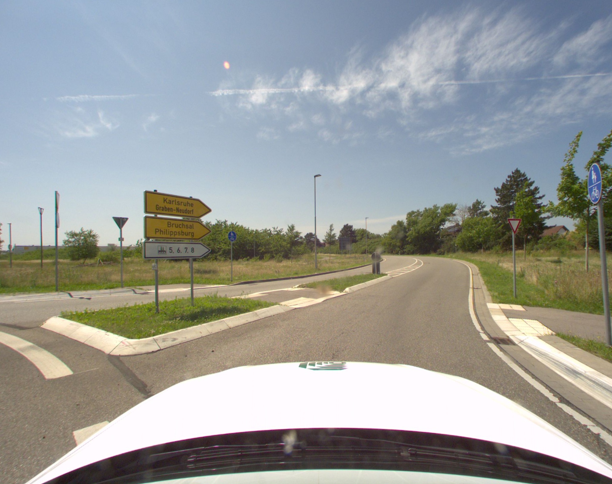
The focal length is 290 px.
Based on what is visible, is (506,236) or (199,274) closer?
(199,274)

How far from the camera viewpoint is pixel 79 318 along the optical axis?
20.7ft

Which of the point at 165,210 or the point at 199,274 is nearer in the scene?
the point at 165,210

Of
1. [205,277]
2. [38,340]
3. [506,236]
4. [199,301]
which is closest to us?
[38,340]

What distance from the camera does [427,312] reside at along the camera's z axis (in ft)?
24.7

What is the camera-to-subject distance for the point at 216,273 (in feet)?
61.5

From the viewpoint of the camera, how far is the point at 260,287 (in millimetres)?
14100

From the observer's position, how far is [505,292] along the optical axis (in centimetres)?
1011

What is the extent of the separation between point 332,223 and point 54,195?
33.4 m

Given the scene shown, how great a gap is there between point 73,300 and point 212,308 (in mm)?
6882

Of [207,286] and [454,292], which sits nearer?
[454,292]

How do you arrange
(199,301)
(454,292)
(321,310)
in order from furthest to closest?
(454,292)
(199,301)
(321,310)

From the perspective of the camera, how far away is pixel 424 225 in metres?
66.5

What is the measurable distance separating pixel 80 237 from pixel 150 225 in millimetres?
73832

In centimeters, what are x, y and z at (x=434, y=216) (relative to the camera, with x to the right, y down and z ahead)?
(3090, -594, 6817)

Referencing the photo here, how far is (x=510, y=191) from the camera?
47.3m

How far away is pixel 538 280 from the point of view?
11516 millimetres

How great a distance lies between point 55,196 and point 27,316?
19.5 ft

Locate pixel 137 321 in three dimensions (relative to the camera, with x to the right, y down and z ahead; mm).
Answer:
(-3486, 1637, 6122)

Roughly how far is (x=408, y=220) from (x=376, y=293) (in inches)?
2579

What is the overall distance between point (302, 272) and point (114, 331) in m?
17.5

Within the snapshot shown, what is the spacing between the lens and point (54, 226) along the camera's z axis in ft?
38.0

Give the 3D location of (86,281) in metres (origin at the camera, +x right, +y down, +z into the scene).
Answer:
(-11.51, 2.04, 15.71)
